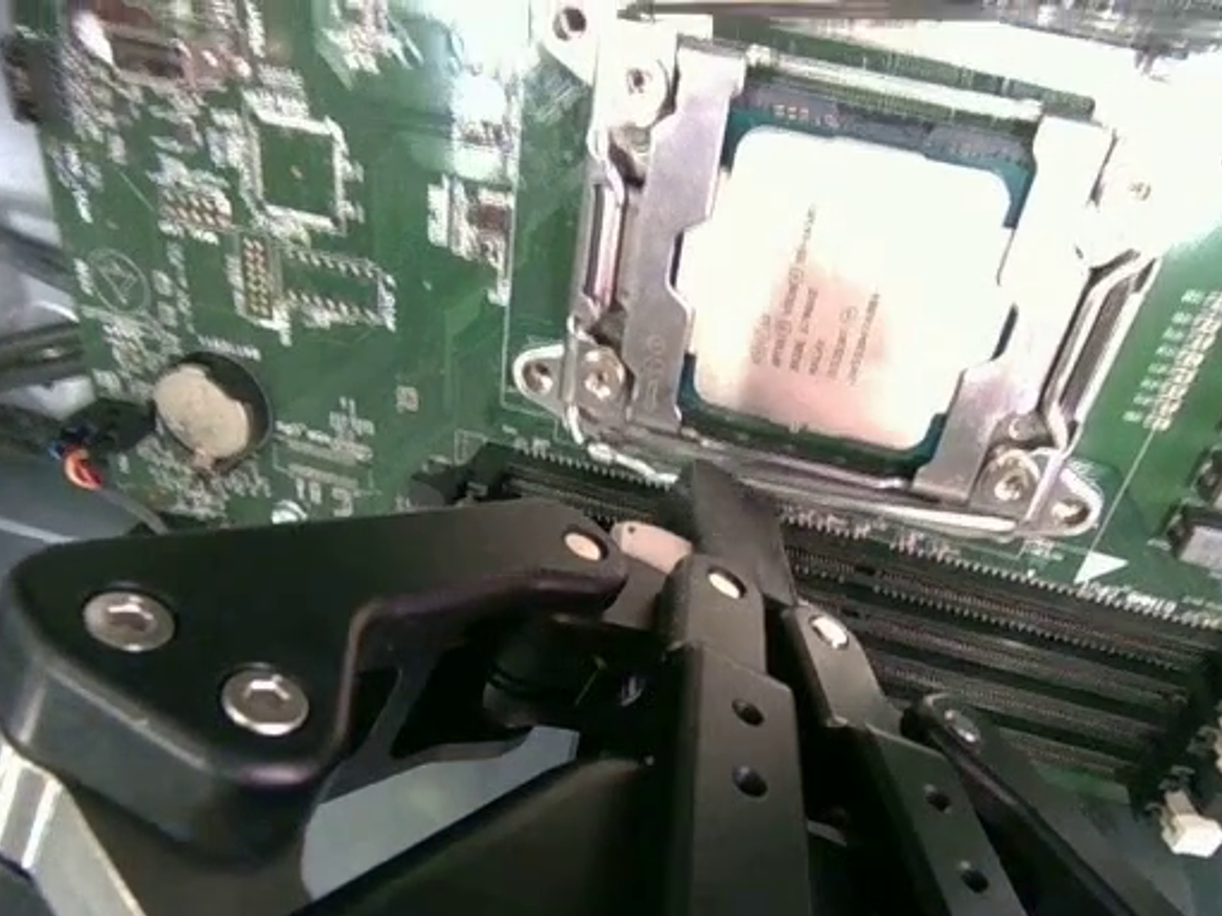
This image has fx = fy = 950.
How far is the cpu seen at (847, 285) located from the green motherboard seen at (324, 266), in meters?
0.093 meters

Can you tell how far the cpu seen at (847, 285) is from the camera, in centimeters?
14.1 centimeters

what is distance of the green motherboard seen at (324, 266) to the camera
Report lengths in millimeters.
169 millimeters

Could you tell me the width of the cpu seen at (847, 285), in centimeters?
4.9 centimeters

